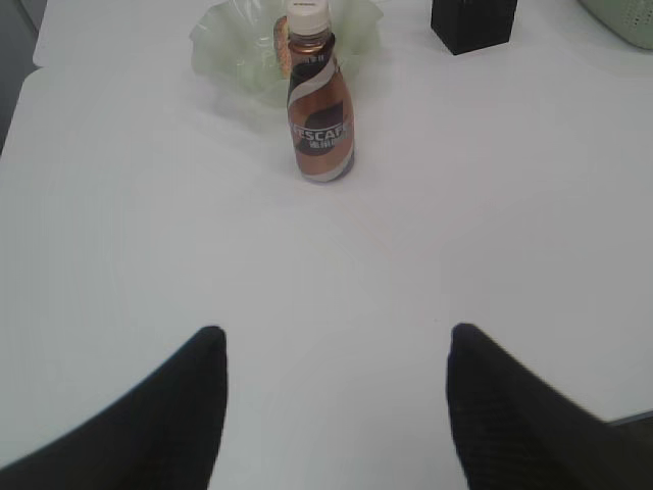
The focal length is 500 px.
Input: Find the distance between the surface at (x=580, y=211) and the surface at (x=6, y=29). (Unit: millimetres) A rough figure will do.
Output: Around 964 millimetres
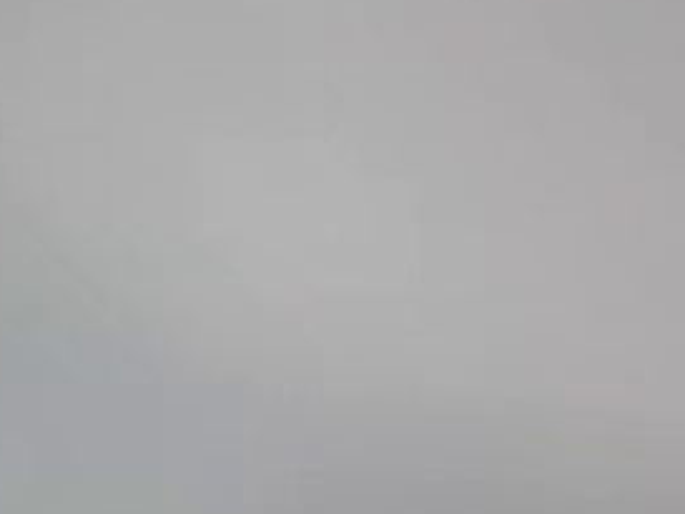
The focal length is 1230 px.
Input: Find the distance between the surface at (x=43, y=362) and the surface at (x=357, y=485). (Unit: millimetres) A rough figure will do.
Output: Around 96 millimetres
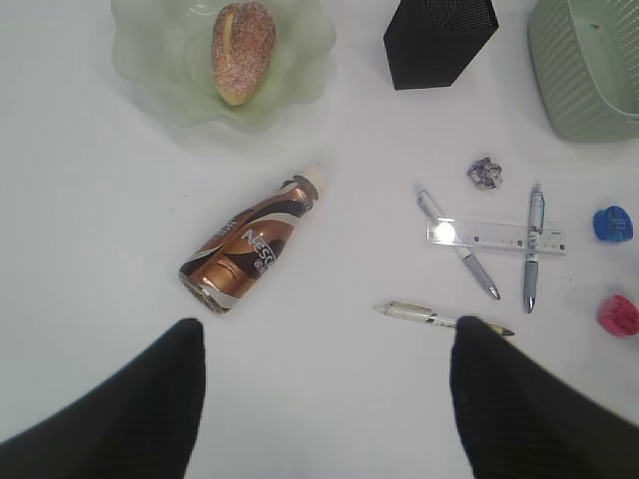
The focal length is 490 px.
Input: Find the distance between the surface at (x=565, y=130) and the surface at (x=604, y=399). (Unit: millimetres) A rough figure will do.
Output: Around 296 millimetres
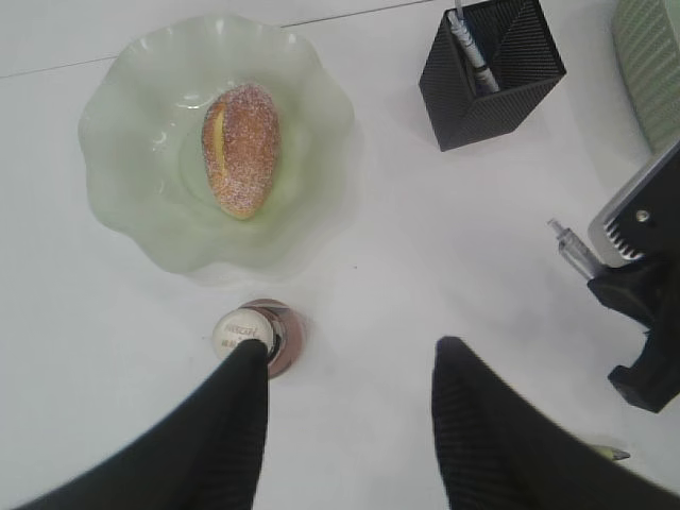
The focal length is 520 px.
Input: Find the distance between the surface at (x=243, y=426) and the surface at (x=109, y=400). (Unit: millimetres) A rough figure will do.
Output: Around 394 millimetres
